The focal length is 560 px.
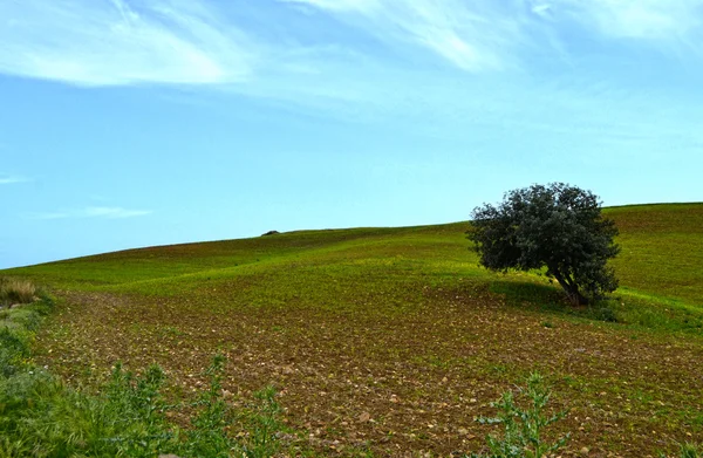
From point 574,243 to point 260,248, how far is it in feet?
166

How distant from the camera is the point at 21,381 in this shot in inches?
354

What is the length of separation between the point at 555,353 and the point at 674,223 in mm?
52156

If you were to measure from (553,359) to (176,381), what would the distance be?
1137cm

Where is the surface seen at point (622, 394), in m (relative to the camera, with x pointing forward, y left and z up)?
(14.15, -6.82, -4.15)

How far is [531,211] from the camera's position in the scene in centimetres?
2842

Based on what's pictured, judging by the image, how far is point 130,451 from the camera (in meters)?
6.22

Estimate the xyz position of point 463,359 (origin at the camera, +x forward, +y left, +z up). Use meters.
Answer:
(17.17, -3.41, -3.97)

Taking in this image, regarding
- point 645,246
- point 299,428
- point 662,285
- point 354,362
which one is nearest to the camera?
point 299,428

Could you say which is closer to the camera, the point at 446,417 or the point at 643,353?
the point at 446,417

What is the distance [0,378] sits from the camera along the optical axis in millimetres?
9539

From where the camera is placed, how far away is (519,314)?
84.0ft

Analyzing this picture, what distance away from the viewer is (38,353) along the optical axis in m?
15.8

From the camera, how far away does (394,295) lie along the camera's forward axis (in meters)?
29.5

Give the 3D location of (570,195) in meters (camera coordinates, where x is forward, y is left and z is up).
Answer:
(29.17, -11.32, 1.76)

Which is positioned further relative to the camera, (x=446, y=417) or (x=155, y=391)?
(x=446, y=417)

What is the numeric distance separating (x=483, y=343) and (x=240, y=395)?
9.90 m

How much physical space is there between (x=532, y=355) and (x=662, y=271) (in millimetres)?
29010

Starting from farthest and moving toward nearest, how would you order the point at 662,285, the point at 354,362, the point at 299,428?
the point at 662,285
the point at 354,362
the point at 299,428

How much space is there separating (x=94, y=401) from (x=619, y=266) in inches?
1695

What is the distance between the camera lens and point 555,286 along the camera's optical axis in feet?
111

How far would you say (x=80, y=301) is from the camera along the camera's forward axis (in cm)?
2878

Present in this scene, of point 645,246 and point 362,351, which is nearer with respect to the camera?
point 362,351
